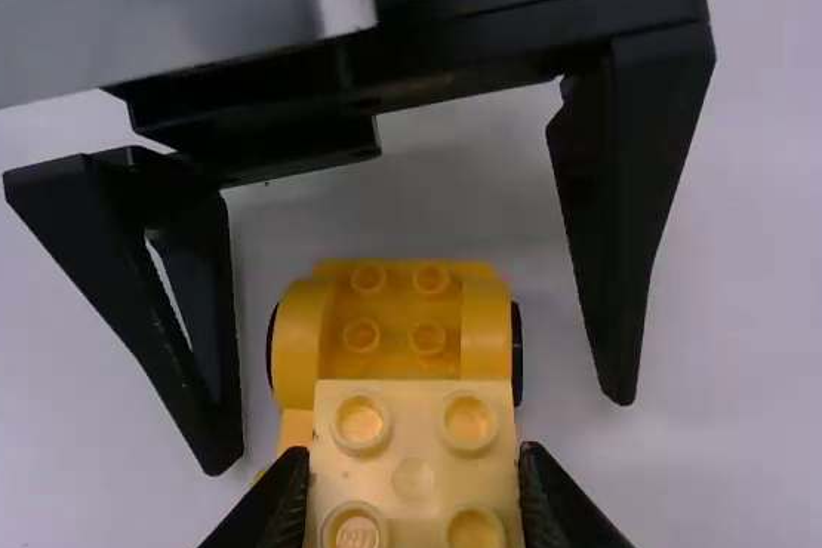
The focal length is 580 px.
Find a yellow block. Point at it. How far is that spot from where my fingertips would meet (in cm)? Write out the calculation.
Where the fingertips would meet: at (413, 477), depth: about 9.5 cm
Yellow block: at (412, 525), depth: about 8.3 cm
Forward = object depth - fingertip depth = 8.3 - 9.5 = -1.2 cm
Right of the fingertips: about 0.0 cm
Down from the fingertips: about 0.3 cm
Total distance = sqrt(forward^2 + right^2 + down^2) = sqrt((-1.2)^2 + 0.0^2 + 0.3^2) = 1.2 cm
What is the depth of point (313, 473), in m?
0.087
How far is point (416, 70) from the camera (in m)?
0.106
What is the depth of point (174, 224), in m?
0.141
